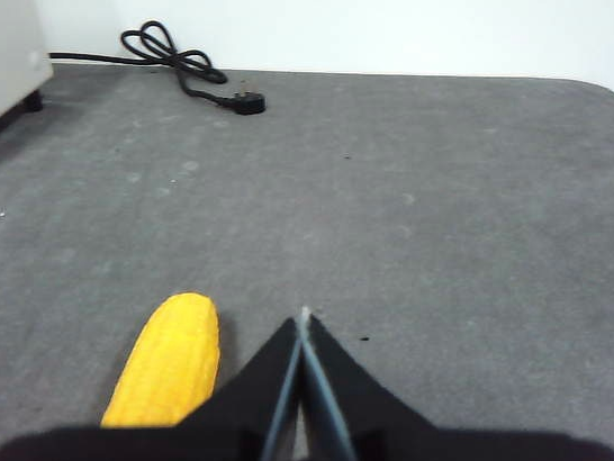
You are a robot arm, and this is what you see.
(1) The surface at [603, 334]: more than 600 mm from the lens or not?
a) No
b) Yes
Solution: a
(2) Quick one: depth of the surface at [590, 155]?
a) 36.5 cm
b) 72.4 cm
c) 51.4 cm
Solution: c
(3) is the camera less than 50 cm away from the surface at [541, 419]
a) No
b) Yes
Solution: b
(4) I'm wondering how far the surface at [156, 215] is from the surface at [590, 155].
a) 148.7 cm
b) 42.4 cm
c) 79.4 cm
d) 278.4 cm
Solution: b
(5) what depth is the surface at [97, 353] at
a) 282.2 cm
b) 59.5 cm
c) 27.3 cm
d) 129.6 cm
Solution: c
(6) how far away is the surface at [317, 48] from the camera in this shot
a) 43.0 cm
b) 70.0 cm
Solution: b
